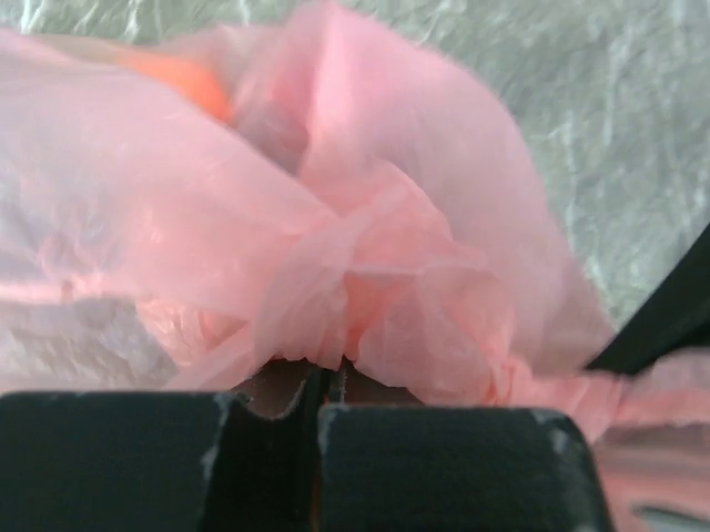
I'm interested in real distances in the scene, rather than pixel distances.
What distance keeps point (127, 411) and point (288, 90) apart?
0.654 feet

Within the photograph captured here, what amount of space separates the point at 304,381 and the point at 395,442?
0.185ft

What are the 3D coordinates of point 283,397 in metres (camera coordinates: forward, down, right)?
(0.076, 0.023, -0.012)

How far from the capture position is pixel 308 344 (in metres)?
0.107

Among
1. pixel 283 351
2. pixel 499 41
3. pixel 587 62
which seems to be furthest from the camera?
pixel 587 62

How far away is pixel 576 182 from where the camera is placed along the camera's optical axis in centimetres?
33.8

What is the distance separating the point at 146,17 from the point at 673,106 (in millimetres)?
423

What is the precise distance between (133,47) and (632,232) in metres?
0.387

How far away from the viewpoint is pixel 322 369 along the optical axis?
9.3 centimetres

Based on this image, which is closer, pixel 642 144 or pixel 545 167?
pixel 545 167

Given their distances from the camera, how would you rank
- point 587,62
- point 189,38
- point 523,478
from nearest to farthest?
point 523,478 → point 189,38 → point 587,62

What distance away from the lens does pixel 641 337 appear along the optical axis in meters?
0.094

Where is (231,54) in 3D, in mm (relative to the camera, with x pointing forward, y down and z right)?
(228, -113, -65)

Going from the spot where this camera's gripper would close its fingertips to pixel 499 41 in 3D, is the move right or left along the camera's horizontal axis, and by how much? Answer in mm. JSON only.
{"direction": "right", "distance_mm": 110}

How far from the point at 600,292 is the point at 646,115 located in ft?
0.521

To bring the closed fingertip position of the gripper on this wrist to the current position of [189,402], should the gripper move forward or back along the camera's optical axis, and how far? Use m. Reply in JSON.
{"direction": "back", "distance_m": 0.116}

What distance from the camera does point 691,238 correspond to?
0.397 metres

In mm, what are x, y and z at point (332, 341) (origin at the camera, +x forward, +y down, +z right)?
(109, 18, -5)

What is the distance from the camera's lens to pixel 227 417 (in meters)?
0.037

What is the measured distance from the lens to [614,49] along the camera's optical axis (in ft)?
1.149

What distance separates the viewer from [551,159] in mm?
328

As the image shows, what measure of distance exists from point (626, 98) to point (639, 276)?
15.1cm

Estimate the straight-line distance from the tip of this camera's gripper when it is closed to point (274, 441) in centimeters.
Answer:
10.3

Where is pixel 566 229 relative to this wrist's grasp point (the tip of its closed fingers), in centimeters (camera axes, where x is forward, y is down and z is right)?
(18.6, -4.8, 17.1)

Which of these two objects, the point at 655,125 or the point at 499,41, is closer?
the point at 499,41

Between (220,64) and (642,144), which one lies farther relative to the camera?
(642,144)

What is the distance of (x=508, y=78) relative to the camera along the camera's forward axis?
310mm
